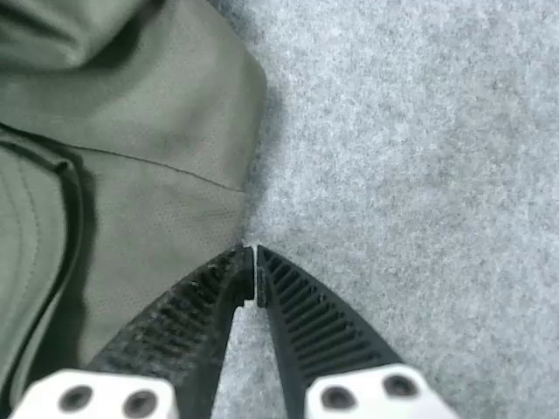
Please compute the straight-line distance between the surface at column 380, row 343 and the surface at column 472, row 47.
1) 146 millimetres
2) 251 millimetres
3) 431 millimetres

1

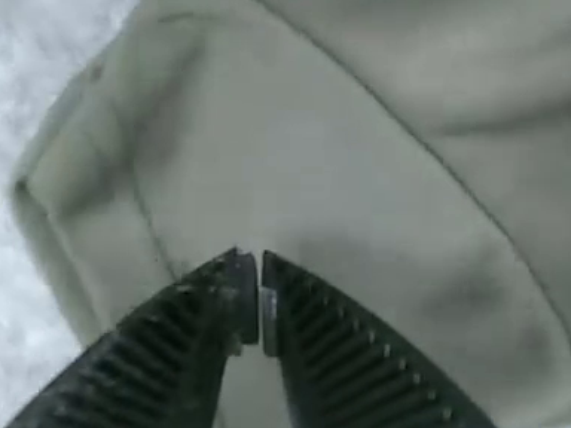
Please compute the straight-line distance between the surface at column 113, row 185 and the surface at column 555, row 355.
1) 58 millimetres
2) 108 millimetres

2

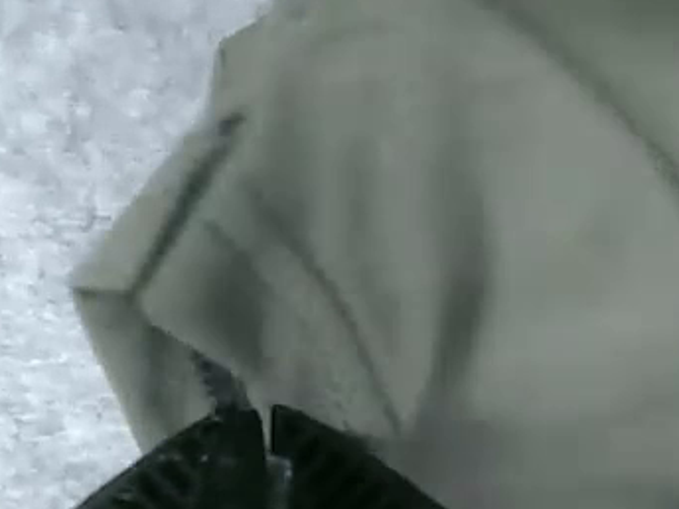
Please compute the straight-line distance between the surface at column 498, row 148 and the surface at column 638, row 48. In millimeters, please.

19 millimetres.

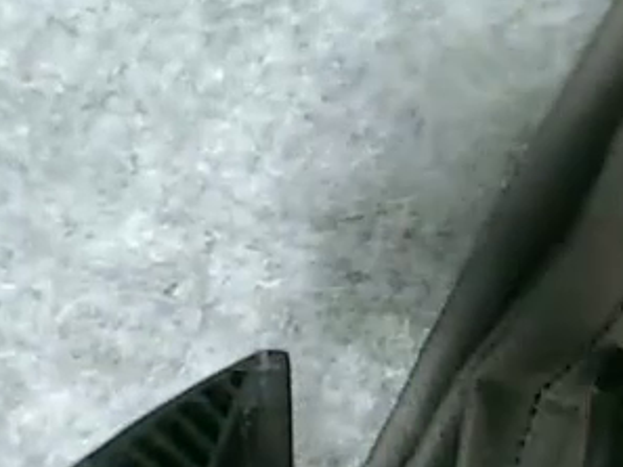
Please compute the straight-line distance between the surface at column 540, row 128 and the surface at column 129, row 254.
1) 32 millimetres
2) 57 millimetres

2

